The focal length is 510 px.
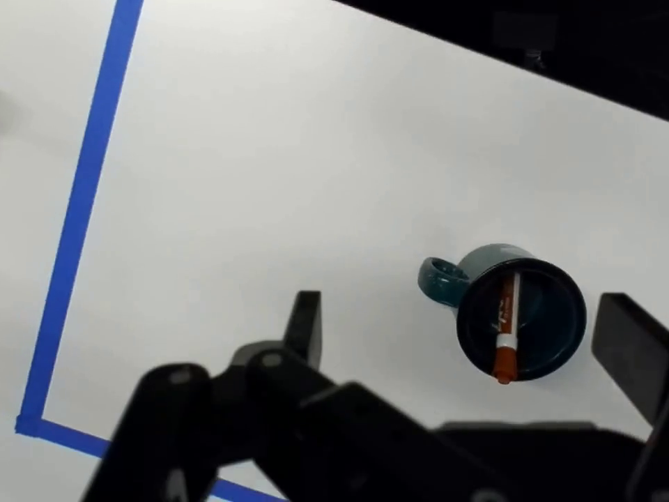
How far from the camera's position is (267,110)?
47.3cm

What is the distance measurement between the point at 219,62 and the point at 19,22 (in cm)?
18.4

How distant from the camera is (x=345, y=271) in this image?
1.640 ft

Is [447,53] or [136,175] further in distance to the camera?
[136,175]

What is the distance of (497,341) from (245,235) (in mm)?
254

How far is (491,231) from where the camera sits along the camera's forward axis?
47.8 cm

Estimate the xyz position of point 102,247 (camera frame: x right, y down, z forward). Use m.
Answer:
(-0.229, -0.004, 0.518)

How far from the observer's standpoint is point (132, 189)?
0.50 metres

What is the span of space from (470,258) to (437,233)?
0.128ft

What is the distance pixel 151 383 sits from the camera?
0.11 m

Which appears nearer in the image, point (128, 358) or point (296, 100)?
point (296, 100)

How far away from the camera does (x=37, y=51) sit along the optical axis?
48.0 centimetres

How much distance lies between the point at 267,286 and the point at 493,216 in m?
0.23

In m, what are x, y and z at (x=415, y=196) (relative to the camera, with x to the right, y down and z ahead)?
(0.076, -0.051, 0.477)

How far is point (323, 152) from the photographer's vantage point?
476 mm

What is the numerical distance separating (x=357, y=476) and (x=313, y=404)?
1.4 cm

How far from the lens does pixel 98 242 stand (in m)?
0.52

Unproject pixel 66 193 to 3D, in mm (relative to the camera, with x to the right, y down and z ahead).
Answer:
(-259, -56, 509)

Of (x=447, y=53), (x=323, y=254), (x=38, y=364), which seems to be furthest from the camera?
(x=38, y=364)

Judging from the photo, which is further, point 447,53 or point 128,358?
point 128,358

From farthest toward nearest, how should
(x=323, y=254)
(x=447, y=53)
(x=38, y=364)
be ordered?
(x=38, y=364) → (x=323, y=254) → (x=447, y=53)

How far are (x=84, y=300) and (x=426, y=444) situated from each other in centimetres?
52.6

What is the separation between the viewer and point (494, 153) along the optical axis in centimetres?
46.2
